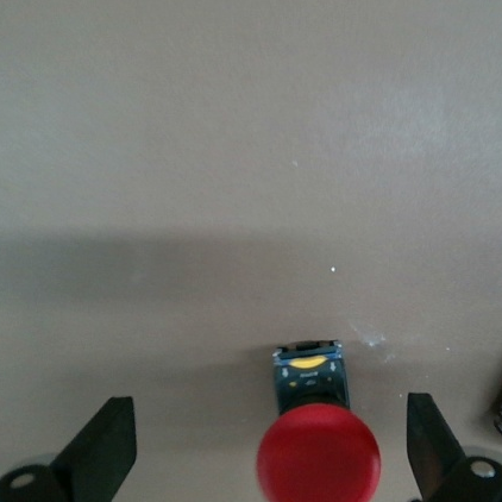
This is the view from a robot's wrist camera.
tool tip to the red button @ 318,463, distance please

Approx. 0.03 meters

